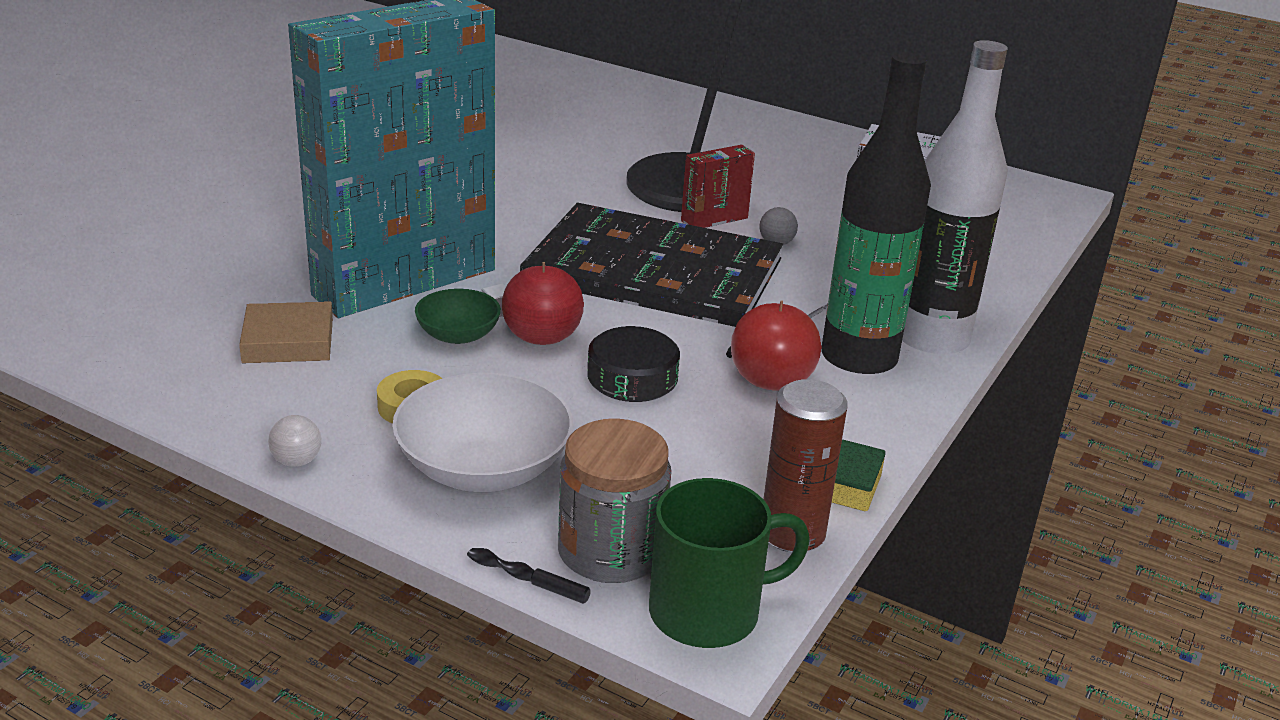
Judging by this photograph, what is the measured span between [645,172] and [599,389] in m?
0.463

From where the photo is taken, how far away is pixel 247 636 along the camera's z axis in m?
2.011

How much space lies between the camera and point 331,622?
2045 mm

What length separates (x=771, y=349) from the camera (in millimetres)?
1209

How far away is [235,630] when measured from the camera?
2.020 metres

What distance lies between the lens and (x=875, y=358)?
1282 mm

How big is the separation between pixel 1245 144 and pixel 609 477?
353.4 centimetres

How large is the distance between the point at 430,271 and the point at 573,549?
0.460 m

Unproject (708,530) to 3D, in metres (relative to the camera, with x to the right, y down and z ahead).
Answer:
(0.051, 0.128, 1.007)

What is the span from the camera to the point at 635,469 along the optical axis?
0.970 m

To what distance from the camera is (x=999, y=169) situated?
1.238m

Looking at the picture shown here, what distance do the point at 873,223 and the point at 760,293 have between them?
22.6 centimetres

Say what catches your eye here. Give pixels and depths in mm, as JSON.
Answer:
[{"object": "box", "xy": [396, 149], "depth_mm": 1276}, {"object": "book", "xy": [659, 263], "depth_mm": 1419}]

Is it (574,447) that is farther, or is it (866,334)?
(866,334)

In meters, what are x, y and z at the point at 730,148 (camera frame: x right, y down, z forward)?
(0.103, -0.240, 1.526)

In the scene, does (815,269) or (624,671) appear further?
(815,269)

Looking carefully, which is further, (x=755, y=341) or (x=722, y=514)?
(x=755, y=341)

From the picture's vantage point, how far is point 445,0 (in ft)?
4.229
